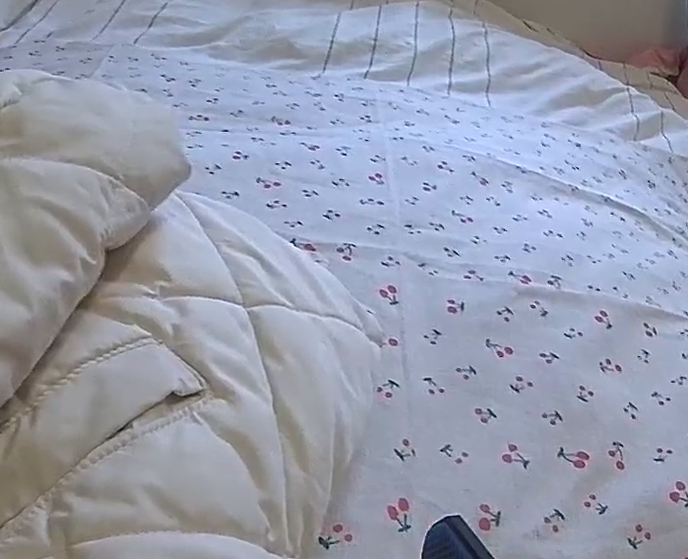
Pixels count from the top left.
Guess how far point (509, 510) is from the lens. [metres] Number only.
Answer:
0.265
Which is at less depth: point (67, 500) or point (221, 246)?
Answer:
point (67, 500)
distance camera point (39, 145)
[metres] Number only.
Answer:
0.185
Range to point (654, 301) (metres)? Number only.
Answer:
0.440
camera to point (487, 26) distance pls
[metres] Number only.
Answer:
0.873
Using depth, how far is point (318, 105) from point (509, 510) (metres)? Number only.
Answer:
0.467
